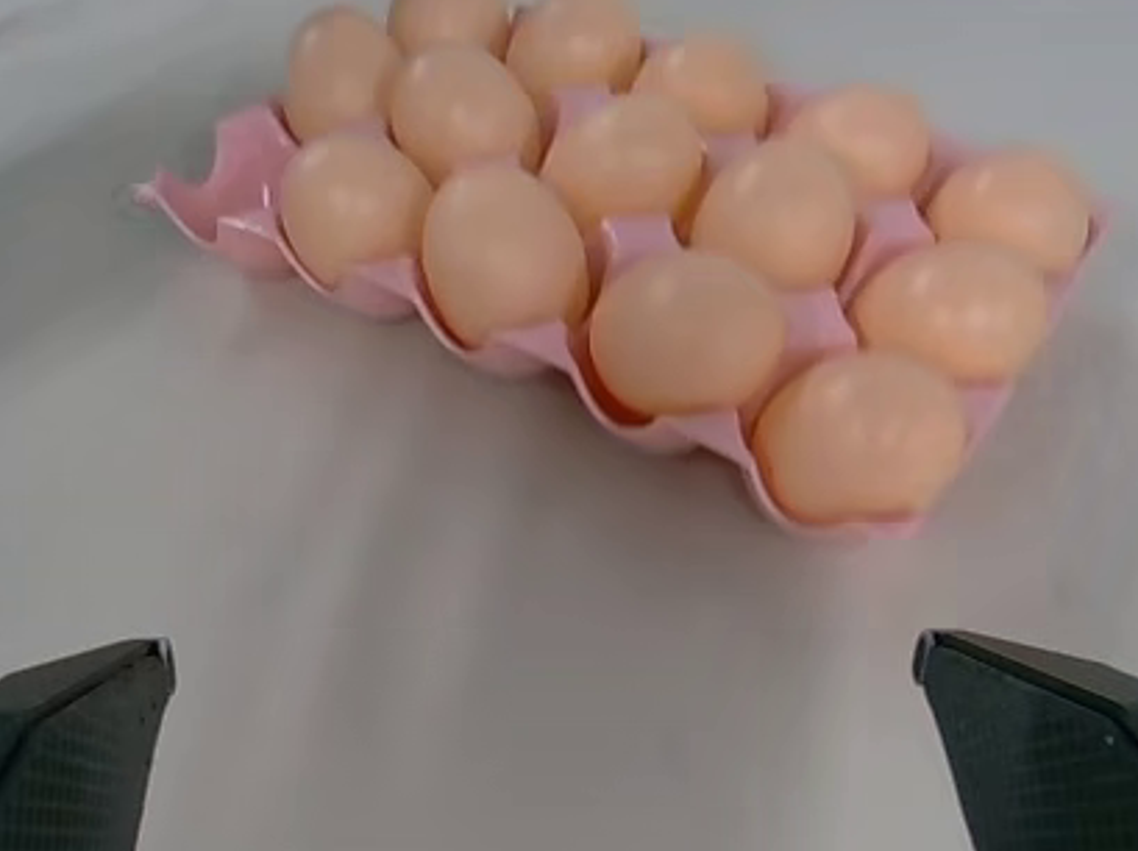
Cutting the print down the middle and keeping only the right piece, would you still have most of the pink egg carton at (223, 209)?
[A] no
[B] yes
A
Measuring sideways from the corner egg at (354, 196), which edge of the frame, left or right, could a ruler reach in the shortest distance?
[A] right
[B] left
B
